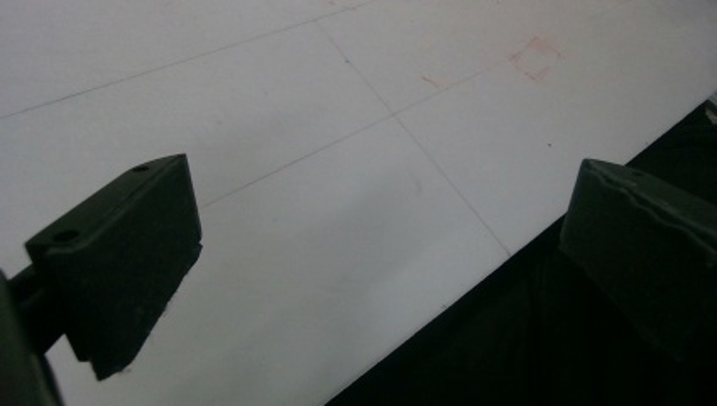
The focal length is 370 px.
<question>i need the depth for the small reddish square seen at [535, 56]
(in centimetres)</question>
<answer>27.8 cm.</answer>
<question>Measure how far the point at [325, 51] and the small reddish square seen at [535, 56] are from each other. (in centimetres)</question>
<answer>16.1 cm.</answer>
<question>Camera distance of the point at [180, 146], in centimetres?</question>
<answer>19.2 cm.</answer>
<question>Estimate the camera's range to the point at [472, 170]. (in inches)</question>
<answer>8.7 in.</answer>
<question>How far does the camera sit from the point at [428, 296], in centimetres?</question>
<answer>18.2 cm.</answer>
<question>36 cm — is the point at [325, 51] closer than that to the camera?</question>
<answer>Yes.</answer>
